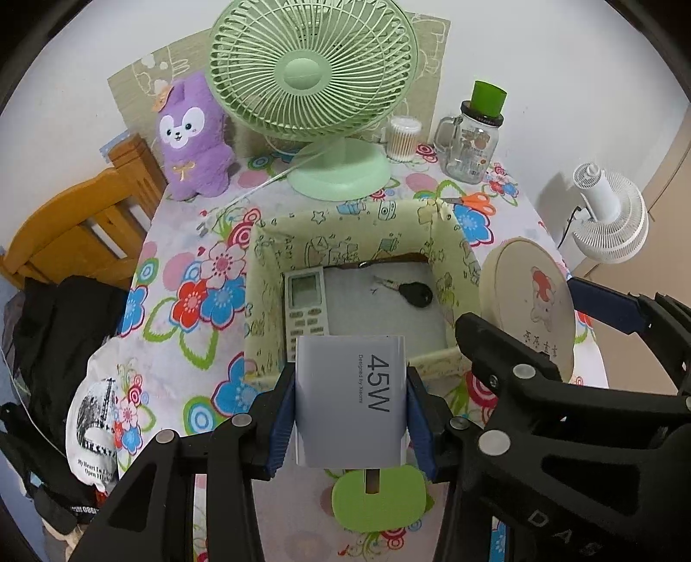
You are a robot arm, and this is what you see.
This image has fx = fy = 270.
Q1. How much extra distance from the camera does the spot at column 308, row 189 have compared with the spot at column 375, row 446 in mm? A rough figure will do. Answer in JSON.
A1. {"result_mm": 293}

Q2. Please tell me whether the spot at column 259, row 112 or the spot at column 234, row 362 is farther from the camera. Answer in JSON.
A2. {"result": "spot at column 234, row 362"}

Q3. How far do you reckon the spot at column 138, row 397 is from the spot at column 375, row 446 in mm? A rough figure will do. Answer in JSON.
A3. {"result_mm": 327}

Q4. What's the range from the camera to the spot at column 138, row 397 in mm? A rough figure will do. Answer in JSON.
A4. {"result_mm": 246}

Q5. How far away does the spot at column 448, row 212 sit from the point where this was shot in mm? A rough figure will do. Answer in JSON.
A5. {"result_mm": 243}

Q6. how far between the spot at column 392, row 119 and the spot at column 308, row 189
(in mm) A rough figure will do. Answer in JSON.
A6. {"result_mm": 204}

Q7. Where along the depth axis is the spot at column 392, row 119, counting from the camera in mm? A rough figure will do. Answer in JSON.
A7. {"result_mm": 384}

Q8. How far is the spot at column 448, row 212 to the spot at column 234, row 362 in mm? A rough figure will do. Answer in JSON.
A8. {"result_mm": 281}

